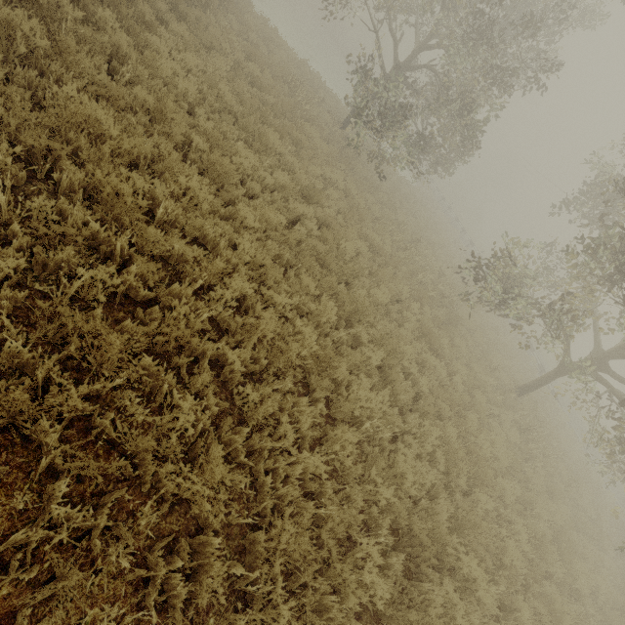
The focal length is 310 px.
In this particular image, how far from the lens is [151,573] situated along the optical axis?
2525 mm

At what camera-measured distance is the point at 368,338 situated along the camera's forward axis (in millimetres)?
7250

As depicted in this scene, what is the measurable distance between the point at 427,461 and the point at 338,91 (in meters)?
34.5

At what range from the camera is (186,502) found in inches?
127

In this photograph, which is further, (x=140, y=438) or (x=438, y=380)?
(x=438, y=380)

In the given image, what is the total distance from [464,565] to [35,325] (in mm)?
6708

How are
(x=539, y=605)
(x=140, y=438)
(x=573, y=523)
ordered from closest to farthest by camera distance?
(x=140, y=438) < (x=539, y=605) < (x=573, y=523)

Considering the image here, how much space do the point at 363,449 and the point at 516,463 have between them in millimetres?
6153

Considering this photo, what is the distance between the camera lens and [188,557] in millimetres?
2740

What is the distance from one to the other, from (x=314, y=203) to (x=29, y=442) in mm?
8711

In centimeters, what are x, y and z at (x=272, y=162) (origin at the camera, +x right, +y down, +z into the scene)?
(-105, -399, 833)

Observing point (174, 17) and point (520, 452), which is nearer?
point (174, 17)

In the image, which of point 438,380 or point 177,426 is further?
point 438,380

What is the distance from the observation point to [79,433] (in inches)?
115

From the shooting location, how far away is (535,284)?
40.0 ft

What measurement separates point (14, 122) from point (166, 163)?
1.90 meters

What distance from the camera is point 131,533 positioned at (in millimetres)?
2803

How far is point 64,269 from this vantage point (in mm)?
3314

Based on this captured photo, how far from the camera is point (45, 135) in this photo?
400 cm

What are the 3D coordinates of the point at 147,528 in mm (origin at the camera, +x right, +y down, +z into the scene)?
(-1463, 1924, 2779)

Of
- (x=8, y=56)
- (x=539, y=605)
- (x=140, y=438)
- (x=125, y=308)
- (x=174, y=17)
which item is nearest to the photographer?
(x=140, y=438)

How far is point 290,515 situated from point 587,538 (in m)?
12.9
